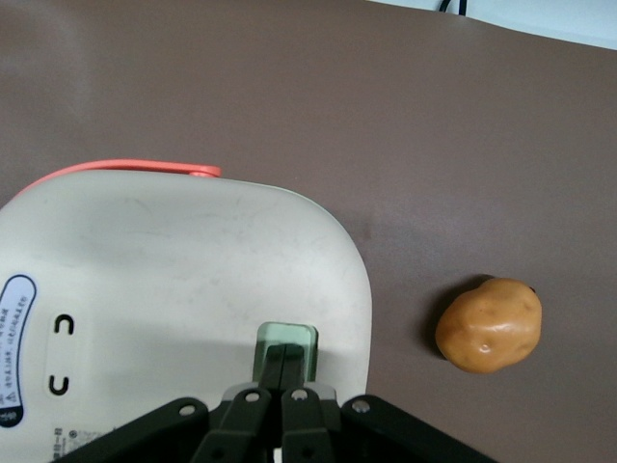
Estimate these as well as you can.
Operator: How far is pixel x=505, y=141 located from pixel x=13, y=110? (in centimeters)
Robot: 45.4
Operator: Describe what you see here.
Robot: A white rounded appliance with an orange-red strip sits on a brown surface next to a tan potato-like object, with a black gripper at the bottom edge.
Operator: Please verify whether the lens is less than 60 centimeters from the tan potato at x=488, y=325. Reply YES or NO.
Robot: YES.
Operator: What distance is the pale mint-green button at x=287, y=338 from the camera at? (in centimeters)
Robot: 15.3
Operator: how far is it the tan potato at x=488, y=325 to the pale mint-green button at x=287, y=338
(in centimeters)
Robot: 20.3
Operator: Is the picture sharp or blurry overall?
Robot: Fairly sharp, slightly grainy
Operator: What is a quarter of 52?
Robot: 13
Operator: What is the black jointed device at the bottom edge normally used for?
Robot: It is used for gripping and picking up objects.
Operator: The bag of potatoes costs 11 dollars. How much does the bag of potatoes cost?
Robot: 11 dollars
